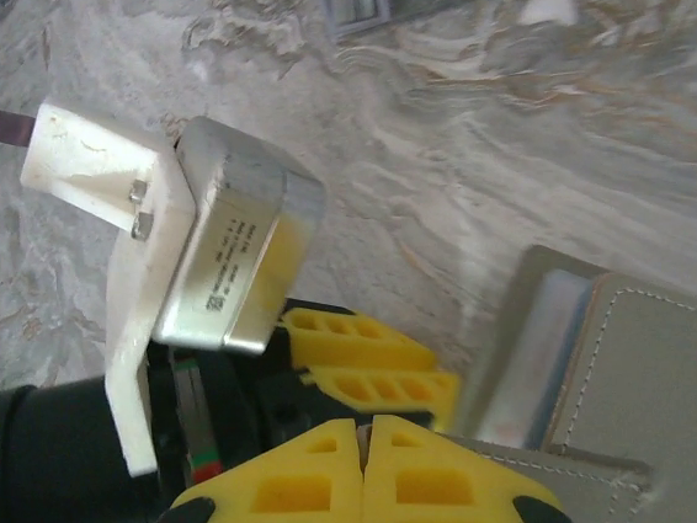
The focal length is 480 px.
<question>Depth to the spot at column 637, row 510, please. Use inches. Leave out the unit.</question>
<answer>4.8</answer>
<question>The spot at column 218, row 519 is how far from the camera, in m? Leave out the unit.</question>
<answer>0.060</answer>
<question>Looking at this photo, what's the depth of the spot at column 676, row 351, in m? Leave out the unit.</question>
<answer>0.124</answer>
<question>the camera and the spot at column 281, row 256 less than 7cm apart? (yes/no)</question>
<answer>no</answer>
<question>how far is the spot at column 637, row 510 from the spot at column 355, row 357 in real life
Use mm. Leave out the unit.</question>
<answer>89</answer>
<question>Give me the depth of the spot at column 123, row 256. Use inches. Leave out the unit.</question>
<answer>4.2</answer>
